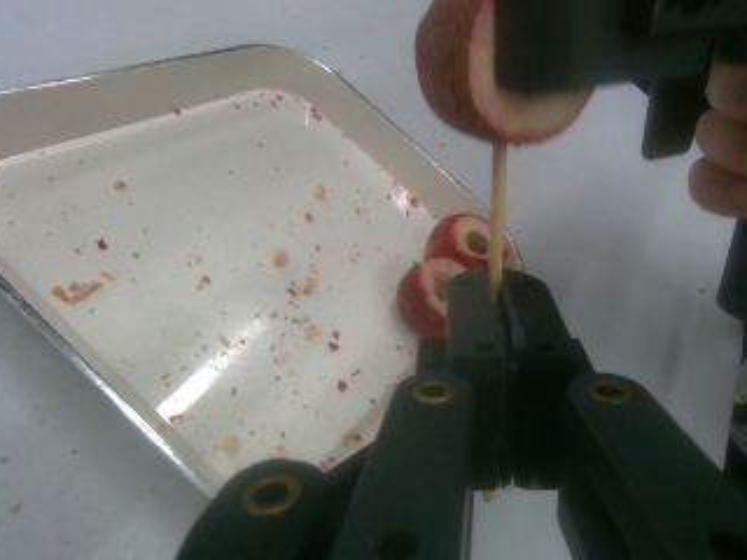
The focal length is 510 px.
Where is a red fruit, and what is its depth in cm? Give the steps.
Location: (421, 295)
Edges: (415, 331), (437, 260)
Apparent size = sqrt((437 - 415)^2 + (331 - 260)^2) = 74 px
Actual size: about 2.6 cm
Distance from the camera = focal length * actual size / apparent size = 510 * 2.6 / 74 = 17.9 cm
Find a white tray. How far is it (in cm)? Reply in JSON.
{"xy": [201, 185], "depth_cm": 17.6}
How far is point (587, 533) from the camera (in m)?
0.065
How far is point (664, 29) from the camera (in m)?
0.079
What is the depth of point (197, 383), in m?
0.139
